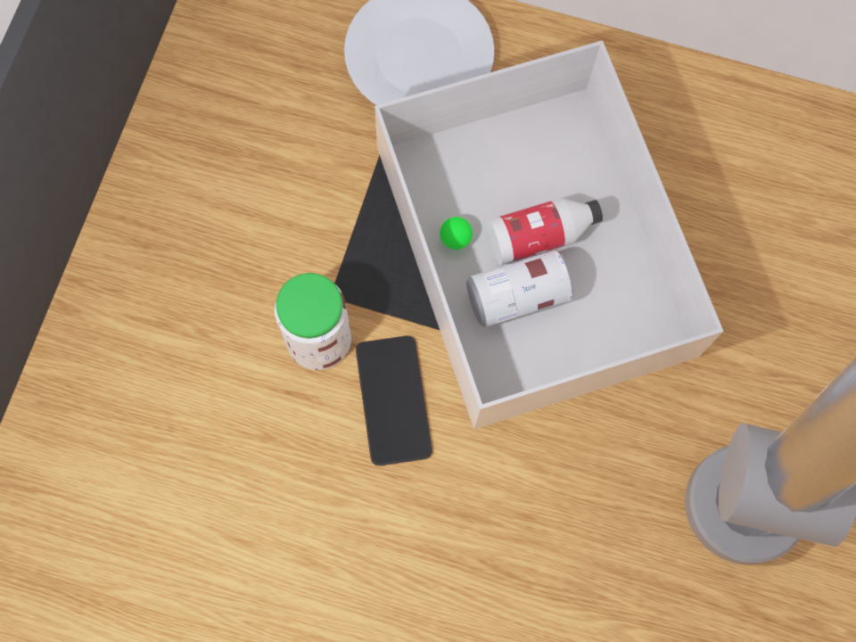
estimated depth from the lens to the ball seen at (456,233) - 1.4 m
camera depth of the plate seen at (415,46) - 1.6 m
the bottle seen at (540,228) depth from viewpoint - 1.4 m
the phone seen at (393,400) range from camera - 1.4 m
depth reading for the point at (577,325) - 1.4 m
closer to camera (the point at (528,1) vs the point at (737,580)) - the point at (737,580)
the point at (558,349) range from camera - 1.4 m
